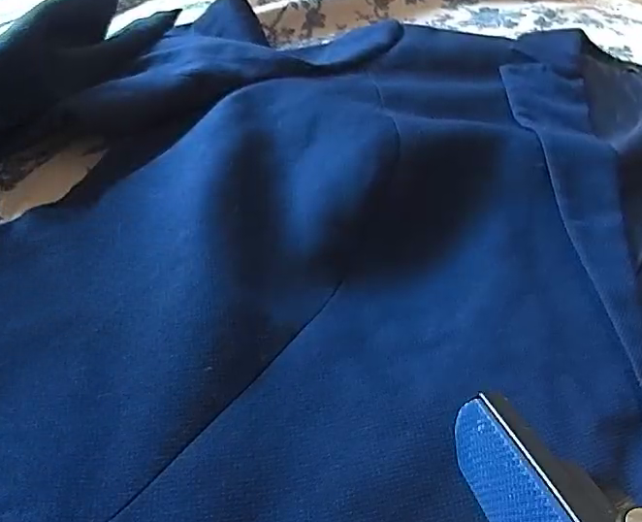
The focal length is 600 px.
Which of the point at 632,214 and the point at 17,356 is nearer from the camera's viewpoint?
the point at 17,356

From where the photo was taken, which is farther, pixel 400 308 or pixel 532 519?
pixel 400 308

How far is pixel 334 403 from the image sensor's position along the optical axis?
154mm

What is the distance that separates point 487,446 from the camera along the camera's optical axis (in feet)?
0.339

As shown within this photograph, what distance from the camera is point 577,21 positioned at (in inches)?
18.47

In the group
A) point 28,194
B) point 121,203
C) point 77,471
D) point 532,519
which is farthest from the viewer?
point 28,194

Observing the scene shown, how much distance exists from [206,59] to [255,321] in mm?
163

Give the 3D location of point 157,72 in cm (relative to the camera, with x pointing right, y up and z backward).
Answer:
(-7.8, 9.2, -27.2)

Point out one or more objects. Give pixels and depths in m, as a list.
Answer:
- navy blue jacket (323, 305): 0.185 m

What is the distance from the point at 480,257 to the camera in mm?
215

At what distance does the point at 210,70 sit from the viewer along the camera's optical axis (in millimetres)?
266

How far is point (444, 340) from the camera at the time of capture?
0.180 metres

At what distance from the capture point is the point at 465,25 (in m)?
0.451

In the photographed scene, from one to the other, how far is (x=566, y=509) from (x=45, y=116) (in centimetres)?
28.0

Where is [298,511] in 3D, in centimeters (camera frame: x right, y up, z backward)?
(-0.3, -5.6, -12.6)

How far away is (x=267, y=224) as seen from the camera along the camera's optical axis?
20.4cm

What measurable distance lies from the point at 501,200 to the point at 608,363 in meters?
0.087

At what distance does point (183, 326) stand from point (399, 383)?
63 millimetres
